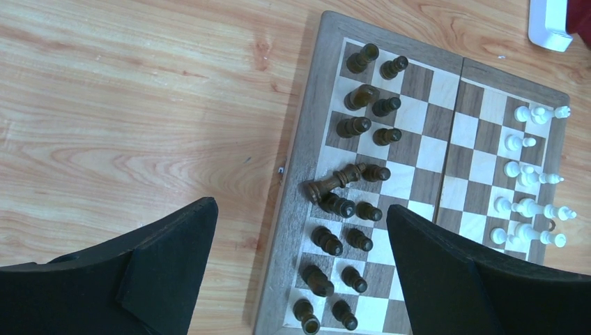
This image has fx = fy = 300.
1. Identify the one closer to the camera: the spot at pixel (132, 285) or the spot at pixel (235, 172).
The spot at pixel (132, 285)
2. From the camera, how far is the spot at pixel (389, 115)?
26.8 cm
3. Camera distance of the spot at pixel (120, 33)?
23.8 cm
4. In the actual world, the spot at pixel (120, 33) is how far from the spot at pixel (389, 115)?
23.4 cm
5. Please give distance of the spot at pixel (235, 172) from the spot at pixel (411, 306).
18.5 cm
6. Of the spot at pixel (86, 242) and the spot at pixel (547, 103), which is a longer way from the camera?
The spot at pixel (547, 103)
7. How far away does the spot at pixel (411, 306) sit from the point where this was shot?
11.3 cm
